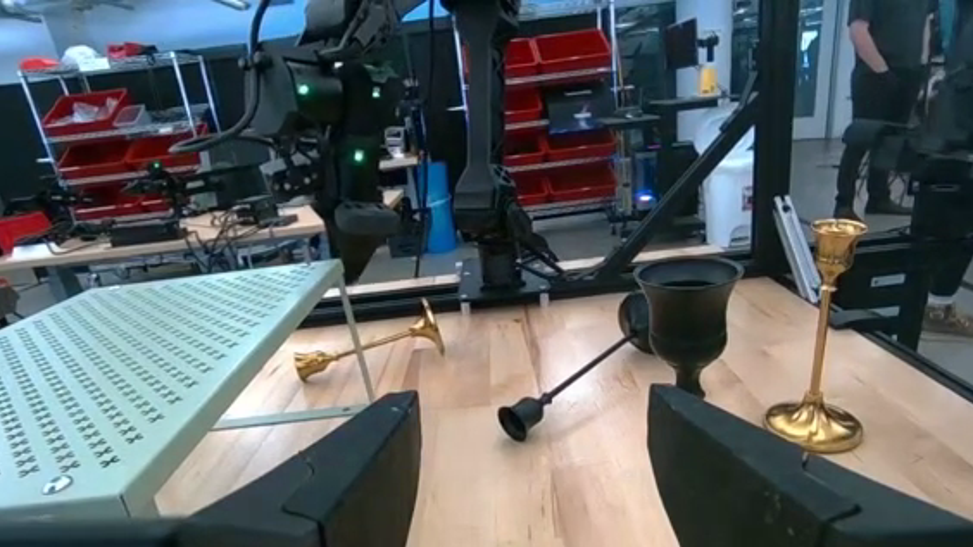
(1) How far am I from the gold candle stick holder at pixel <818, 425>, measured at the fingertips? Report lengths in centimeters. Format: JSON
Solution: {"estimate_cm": 39.0}
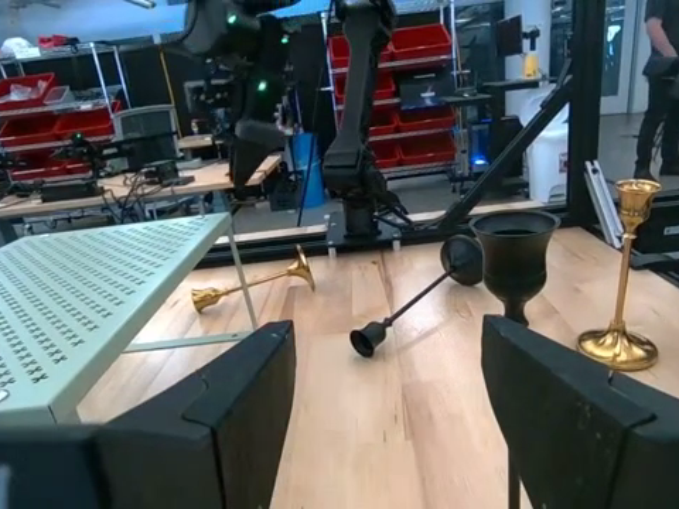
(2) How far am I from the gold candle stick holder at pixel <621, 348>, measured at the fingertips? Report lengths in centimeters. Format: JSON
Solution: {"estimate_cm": 39.0}
